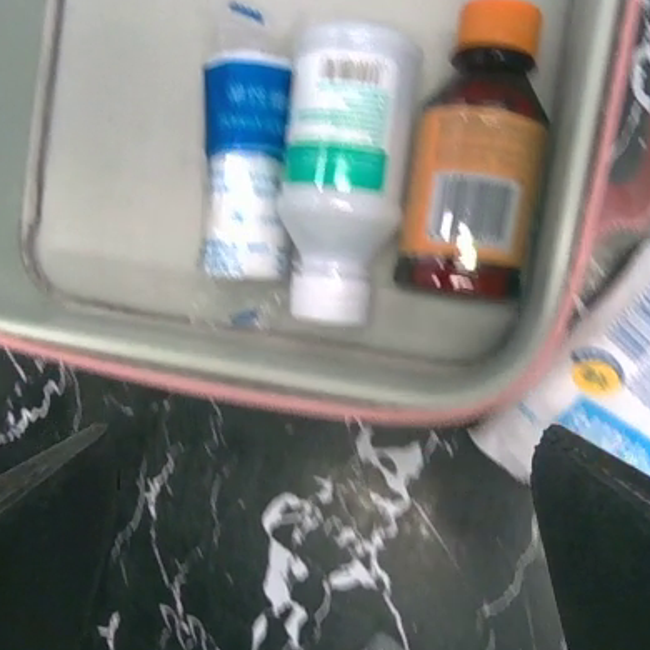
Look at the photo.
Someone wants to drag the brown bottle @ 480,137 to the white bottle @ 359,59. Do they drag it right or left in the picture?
left
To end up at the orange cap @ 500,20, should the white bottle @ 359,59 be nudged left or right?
right
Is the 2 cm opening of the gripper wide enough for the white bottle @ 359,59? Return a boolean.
False
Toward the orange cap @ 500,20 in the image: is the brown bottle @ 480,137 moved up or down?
up
